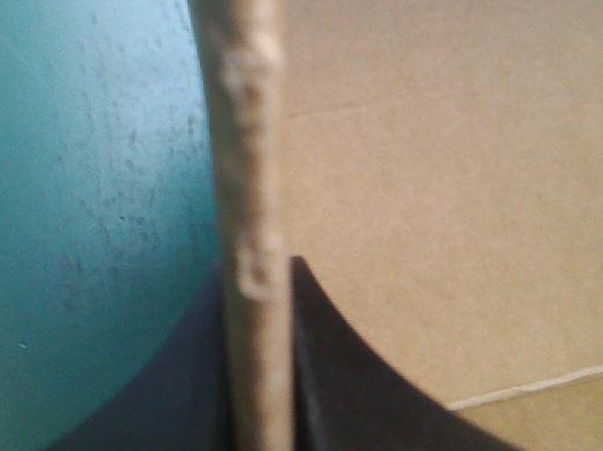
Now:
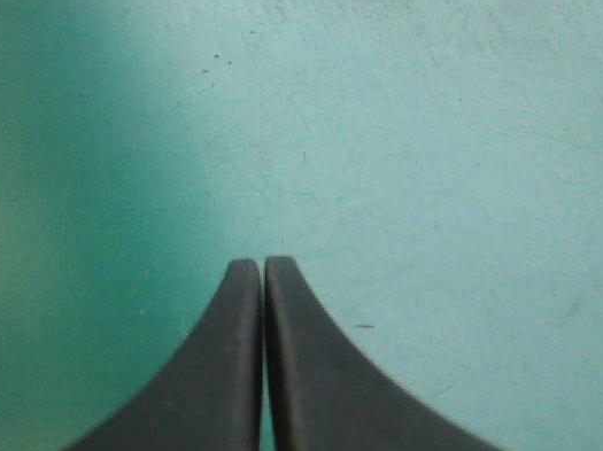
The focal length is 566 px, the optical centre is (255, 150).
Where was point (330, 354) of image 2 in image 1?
on the gripper
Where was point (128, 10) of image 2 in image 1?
out of view
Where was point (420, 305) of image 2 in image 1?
out of view
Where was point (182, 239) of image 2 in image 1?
out of view
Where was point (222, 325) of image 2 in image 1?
on the gripper
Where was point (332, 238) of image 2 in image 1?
out of view
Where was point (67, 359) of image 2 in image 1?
out of view
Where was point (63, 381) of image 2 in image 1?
out of view
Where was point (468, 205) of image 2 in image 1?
out of view
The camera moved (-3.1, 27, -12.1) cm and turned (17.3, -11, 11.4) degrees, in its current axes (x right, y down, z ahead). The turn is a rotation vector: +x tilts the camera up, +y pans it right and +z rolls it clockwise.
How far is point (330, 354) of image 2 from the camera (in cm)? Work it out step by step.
In image 1: it moves with the camera, so can't triangulate
Depth by eye ≈ 8.0 cm
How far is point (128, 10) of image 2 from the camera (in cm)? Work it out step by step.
In image 1: out of view, so can't triangulate
Depth by eye ≈ 38.1 cm
